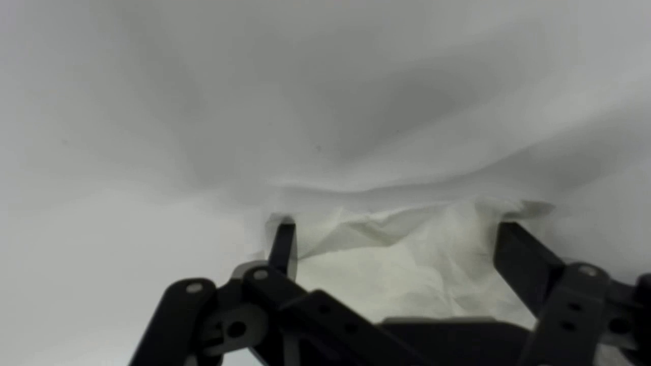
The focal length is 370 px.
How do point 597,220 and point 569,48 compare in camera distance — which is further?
point 597,220

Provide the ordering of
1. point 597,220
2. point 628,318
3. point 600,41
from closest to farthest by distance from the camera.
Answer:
point 628,318
point 600,41
point 597,220

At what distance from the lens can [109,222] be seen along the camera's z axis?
165 millimetres

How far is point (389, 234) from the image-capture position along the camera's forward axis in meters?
0.162

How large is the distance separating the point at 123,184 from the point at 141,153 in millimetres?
17

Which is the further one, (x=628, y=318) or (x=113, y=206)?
(x=113, y=206)

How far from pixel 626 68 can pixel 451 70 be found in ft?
0.216

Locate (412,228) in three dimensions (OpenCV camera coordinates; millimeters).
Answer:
(37, 19, 162)

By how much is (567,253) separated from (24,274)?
24.7 cm

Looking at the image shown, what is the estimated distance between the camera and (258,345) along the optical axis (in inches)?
4.55

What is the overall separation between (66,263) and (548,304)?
0.192 m

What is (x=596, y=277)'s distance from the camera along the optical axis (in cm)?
11.2

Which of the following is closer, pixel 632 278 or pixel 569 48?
pixel 569 48

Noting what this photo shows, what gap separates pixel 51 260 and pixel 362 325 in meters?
0.159

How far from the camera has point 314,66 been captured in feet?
0.471

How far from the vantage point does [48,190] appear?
0.529ft

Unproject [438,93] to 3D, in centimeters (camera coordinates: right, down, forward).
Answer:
(4.3, -3.6, 14.5)

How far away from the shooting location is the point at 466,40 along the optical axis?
0.458 feet

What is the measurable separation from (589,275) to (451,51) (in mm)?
89

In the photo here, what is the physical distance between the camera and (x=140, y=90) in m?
0.148

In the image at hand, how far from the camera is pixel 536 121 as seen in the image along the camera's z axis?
0.148 m

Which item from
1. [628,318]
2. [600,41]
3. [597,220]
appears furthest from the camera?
[597,220]

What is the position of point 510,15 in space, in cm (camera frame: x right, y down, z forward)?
(6.7, -6.2, 13.7)
